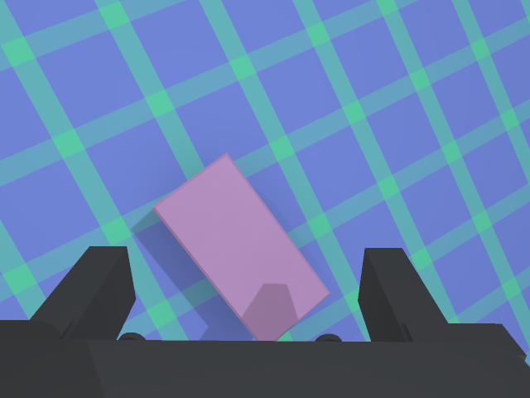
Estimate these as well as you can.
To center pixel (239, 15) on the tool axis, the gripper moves 1 centimetre left and 8 centimetres up.
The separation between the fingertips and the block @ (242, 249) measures 4 centimetres.
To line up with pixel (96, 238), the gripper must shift left.
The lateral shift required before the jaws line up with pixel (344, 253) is 5 centimetres right.
